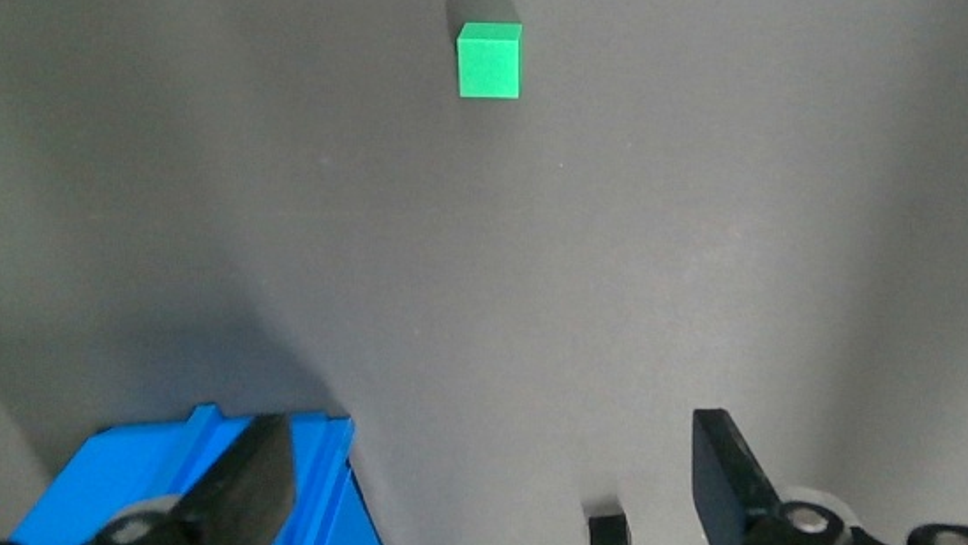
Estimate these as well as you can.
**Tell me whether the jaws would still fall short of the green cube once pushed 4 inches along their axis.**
Yep

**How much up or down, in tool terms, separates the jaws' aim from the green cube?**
5.1 inches up

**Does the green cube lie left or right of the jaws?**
Left

